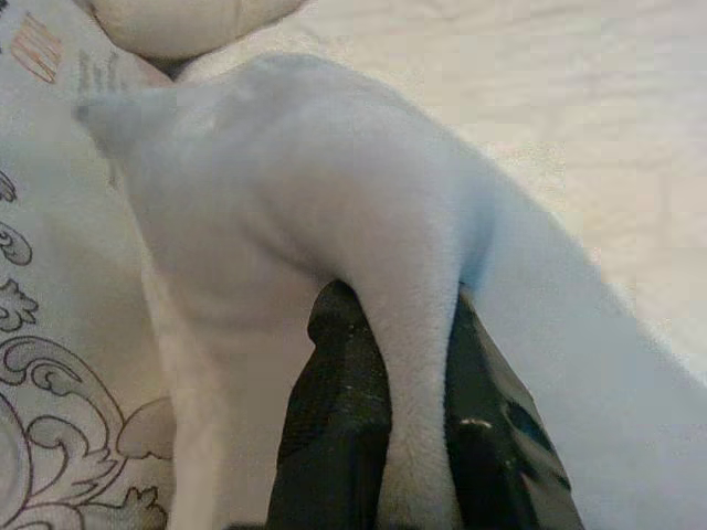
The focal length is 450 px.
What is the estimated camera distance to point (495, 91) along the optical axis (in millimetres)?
502

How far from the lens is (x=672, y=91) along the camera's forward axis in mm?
409

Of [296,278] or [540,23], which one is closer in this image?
[296,278]

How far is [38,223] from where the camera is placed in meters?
0.266

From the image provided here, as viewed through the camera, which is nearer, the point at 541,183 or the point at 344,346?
the point at 344,346

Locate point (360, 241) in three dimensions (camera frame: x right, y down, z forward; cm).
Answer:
(0.1, -0.4, 7.6)

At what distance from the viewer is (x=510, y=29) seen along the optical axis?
577 mm

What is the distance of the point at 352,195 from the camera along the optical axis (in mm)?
82

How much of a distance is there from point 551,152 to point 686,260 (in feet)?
0.498

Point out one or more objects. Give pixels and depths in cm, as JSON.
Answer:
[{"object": "pillow", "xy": [409, 321], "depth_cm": 6.5}]

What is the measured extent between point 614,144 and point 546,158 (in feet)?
0.186

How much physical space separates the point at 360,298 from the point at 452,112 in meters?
0.480

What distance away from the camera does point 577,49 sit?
500 millimetres

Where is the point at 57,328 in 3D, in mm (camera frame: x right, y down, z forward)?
(-151, 30, 227)

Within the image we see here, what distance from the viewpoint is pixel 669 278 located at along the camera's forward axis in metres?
0.300

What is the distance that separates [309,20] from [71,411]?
82.8 centimetres

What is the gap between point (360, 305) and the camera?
71 millimetres

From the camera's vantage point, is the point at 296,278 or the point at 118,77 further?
the point at 118,77
